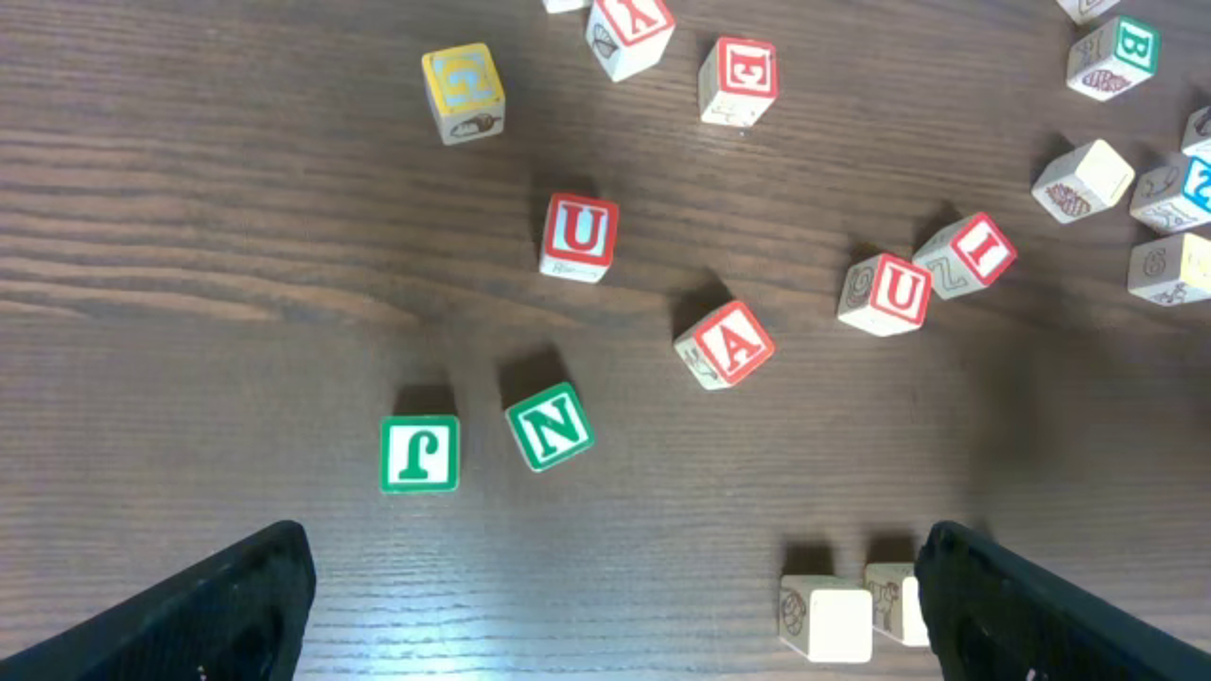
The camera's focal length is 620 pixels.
> Would it be a mistake to describe the red-bordered cube at (581,218) as being to the right of the green-bordered airplane cube at (1117,53) in this photo?
yes
> Treated as a south-up map, would the green-bordered airplane cube at (1117,53) lie to the north of the red-lettered cube at (725,347)?
no
> To stop the green-bordered airplane cube at (1117,53) from being pushed sideways into the red-lettered cube at (725,347), which side of the green-bordered airplane cube at (1117,53) should a stopper go on, left or right, as the camera sees it?
left
